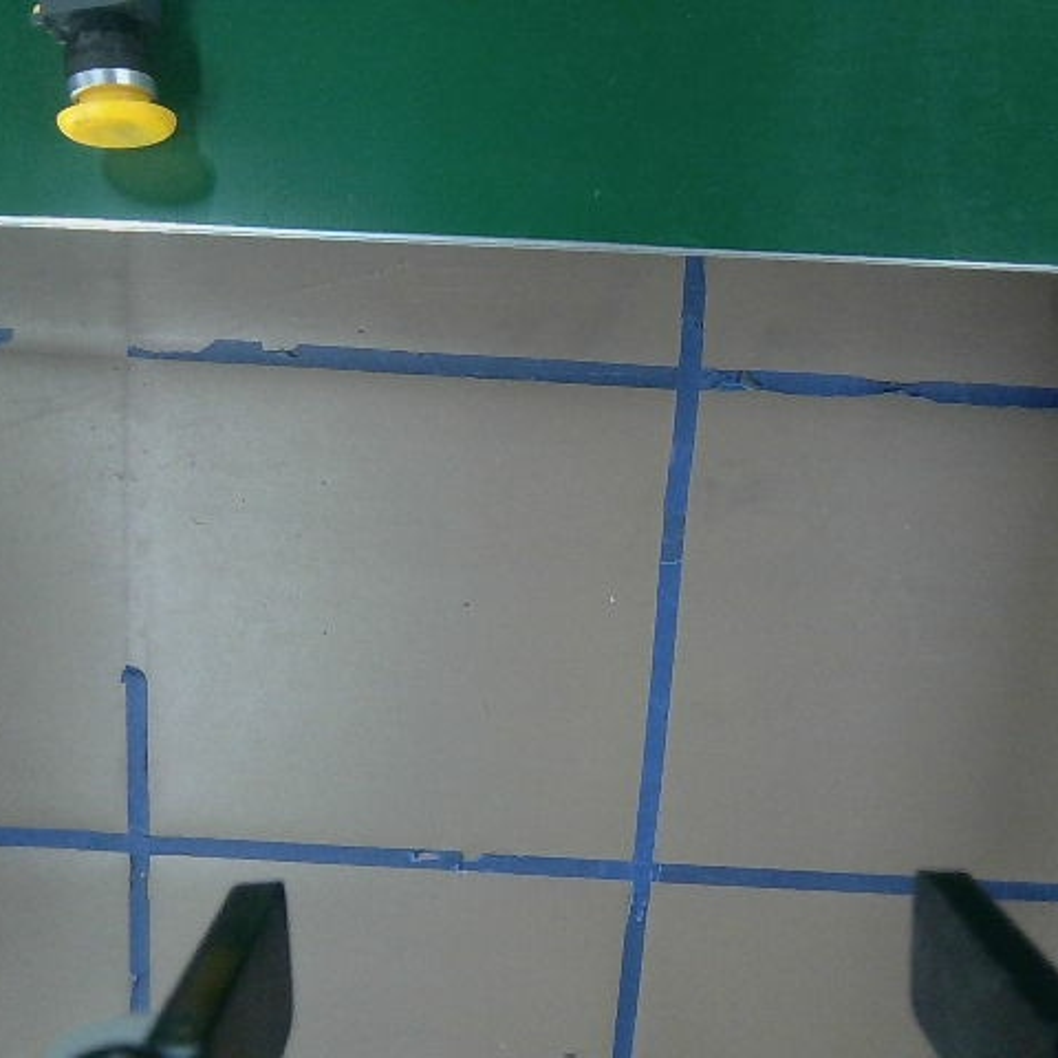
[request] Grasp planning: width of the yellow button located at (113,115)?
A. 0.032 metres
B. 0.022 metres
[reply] B
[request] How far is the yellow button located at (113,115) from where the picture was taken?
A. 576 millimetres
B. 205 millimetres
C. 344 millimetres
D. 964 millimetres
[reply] C
